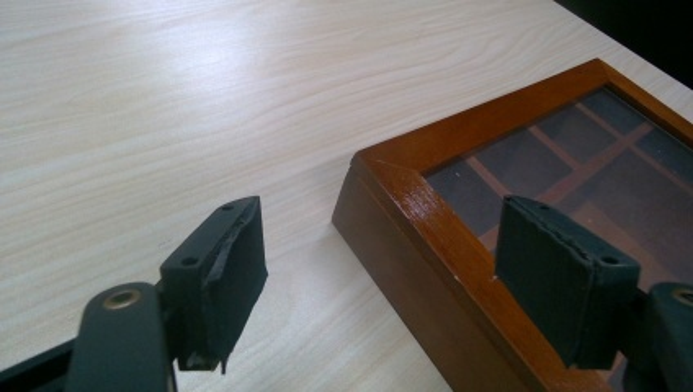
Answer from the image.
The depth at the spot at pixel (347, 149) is 25.1 centimeters.
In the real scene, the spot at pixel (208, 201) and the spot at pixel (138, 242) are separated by 4.1 centimeters, point to point.
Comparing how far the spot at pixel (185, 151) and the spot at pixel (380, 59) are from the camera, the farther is the spot at pixel (380, 59).
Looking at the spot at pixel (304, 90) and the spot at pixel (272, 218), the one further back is the spot at pixel (304, 90).
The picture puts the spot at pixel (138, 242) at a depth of 18.1 centimeters.
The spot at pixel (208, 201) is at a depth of 20.3 centimeters.
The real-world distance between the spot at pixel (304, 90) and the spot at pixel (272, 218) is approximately 12.0 centimeters.
